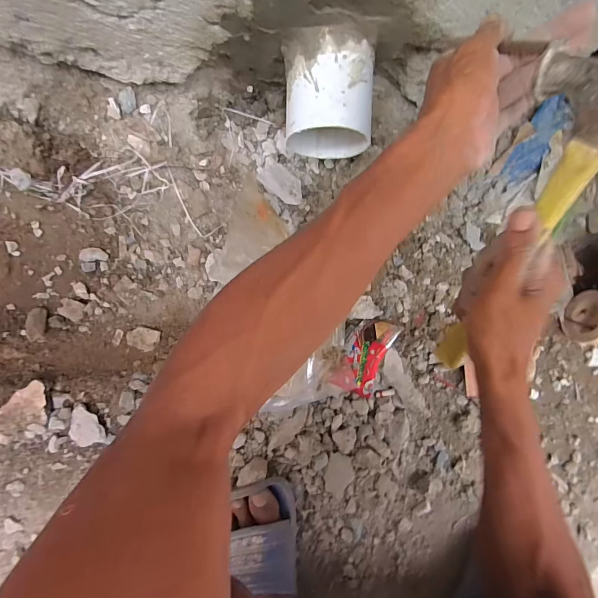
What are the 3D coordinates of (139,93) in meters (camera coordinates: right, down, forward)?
(-0.192, -0.247, 0.432)

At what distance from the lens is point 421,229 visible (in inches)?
19.33

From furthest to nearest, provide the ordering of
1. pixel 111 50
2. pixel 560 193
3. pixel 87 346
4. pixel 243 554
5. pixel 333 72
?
pixel 87 346 > pixel 243 554 > pixel 111 50 > pixel 333 72 > pixel 560 193

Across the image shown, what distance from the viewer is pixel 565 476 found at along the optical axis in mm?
516

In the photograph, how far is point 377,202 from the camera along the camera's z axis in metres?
0.235

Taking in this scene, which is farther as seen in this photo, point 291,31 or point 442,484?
point 442,484

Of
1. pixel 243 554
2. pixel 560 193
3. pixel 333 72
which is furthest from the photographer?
pixel 243 554

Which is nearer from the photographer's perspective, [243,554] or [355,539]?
[243,554]

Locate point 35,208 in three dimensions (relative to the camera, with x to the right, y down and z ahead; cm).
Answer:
(-32.0, -11.0, 43.7)

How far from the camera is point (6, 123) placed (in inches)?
15.94

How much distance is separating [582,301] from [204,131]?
0.554 meters

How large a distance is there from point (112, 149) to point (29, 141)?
8.3cm

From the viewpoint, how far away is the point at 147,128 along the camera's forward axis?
0.435 m

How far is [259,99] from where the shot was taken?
47.1cm

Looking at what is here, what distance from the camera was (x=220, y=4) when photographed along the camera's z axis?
0.311 metres

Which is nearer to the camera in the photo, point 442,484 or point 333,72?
point 333,72

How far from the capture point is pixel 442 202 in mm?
489

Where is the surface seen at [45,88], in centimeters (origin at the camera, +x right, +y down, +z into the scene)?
(-30.1, -25.1, 42.7)

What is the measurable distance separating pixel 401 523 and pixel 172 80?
0.629 metres

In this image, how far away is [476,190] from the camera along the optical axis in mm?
484

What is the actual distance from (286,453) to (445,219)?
0.378 m

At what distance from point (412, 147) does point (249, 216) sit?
0.200 meters

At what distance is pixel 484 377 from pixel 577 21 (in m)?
0.271
